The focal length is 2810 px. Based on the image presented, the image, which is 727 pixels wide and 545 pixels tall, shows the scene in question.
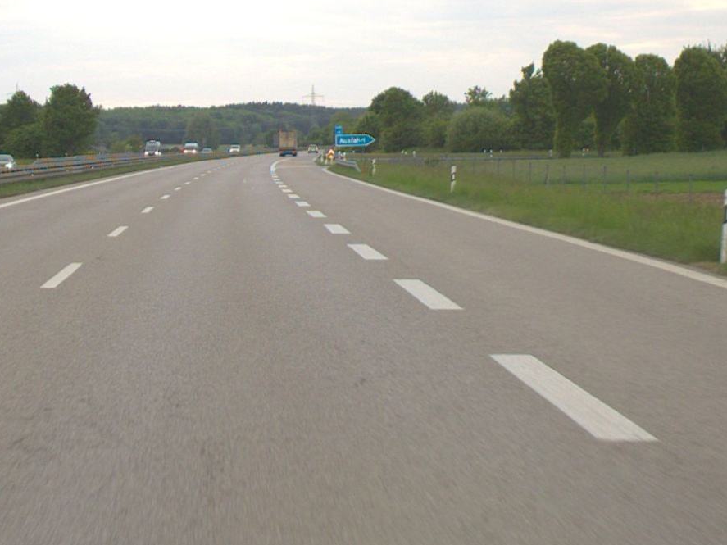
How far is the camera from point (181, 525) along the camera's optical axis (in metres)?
11.4

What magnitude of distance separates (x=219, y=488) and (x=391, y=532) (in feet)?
5.04

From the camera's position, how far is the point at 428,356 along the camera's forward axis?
2069 centimetres

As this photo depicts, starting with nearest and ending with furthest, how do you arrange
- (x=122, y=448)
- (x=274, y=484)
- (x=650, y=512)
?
(x=650, y=512)
(x=274, y=484)
(x=122, y=448)

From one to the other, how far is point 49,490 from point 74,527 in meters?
1.20

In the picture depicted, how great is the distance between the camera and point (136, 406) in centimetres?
1662

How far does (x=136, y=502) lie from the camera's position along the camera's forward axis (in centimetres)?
1213

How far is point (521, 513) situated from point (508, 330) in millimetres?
11613

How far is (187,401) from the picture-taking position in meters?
17.0

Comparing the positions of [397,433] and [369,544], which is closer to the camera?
[369,544]

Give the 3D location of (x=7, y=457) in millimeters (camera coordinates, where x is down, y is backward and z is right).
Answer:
(909, -13800, -1751)

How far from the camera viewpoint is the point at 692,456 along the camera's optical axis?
14105 millimetres

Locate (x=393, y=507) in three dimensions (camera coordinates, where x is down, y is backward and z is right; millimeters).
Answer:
(999, -12064, 129)

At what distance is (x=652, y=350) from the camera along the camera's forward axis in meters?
21.3

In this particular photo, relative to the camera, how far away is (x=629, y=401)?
673 inches

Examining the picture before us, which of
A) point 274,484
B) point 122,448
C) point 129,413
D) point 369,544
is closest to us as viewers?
point 369,544

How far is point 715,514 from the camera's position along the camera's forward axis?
39.1ft

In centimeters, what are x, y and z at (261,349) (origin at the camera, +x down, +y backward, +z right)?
(58, -2112, -76)

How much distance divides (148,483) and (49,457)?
4.08 ft

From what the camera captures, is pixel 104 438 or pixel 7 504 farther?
pixel 104 438

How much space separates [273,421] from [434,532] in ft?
14.5

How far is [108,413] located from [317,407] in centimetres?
127

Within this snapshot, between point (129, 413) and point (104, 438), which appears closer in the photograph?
point (104, 438)
